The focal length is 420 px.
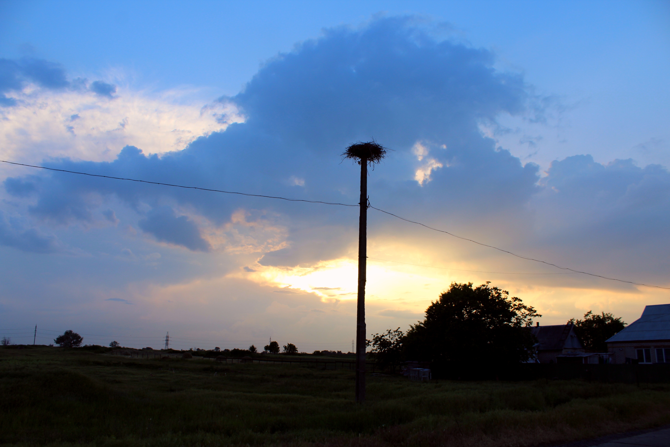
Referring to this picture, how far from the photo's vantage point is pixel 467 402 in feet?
53.6

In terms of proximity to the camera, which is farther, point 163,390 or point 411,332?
point 411,332

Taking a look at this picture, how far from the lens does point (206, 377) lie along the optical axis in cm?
3606

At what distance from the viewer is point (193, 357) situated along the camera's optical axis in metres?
72.6

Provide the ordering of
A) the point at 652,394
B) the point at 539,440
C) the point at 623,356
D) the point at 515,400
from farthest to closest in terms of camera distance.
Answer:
the point at 623,356
the point at 652,394
the point at 515,400
the point at 539,440

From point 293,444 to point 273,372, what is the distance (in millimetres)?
37935

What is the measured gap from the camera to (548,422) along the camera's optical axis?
40.6 feet

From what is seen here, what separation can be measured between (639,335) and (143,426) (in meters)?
44.2

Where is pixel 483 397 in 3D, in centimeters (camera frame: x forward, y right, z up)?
(1766, 619, -724)

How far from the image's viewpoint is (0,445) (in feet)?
34.8

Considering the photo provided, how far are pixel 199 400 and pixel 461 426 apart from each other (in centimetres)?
1337

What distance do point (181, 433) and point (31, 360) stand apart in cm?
3662

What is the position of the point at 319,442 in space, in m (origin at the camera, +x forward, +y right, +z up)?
(10.02, -0.38, -5.18)

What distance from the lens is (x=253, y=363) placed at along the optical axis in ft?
190

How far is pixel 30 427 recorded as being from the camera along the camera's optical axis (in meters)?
12.8

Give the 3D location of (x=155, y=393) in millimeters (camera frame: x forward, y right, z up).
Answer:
(21828, -9275, -8775)

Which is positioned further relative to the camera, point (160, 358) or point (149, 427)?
point (160, 358)

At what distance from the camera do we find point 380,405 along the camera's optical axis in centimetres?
1520

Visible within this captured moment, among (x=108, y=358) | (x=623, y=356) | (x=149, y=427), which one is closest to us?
(x=149, y=427)

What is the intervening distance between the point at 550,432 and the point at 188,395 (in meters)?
17.0

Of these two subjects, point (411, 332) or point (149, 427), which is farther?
point (411, 332)

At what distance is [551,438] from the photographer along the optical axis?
11.3 metres

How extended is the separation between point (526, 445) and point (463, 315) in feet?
106
